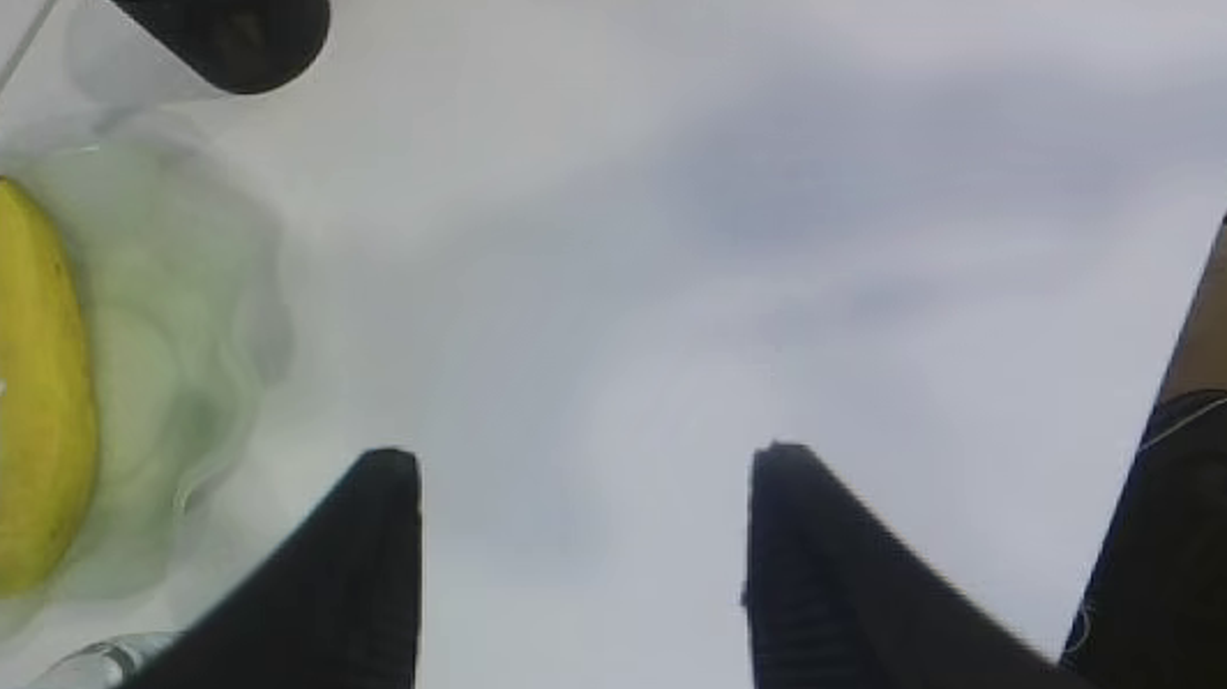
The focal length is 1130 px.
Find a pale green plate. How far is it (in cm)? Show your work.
Position in the image: (169, 245)
Endpoints: (47, 153), (47, 597)
Size in pixels = 597 - 153 = 444 px
Real size ~ 19.8 cm
Distance from the camera = focal length * real size / size in pixels = 1130 * 19.8 / 444 = 50.4 cm
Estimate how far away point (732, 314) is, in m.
0.497
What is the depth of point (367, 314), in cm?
53.1
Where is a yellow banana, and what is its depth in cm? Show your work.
Position in the image: (24, 284)
Endpoints: (3, 594), (51, 222)
Size in pixels = sqrt((51 - 3)**2 + (594 - 222)**2) = 375 px
Real size ~ 16.9 cm
Distance from the camera = focal length * real size / size in pixels = 1130 * 16.9 / 375 = 50.9 cm
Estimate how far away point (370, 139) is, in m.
0.557
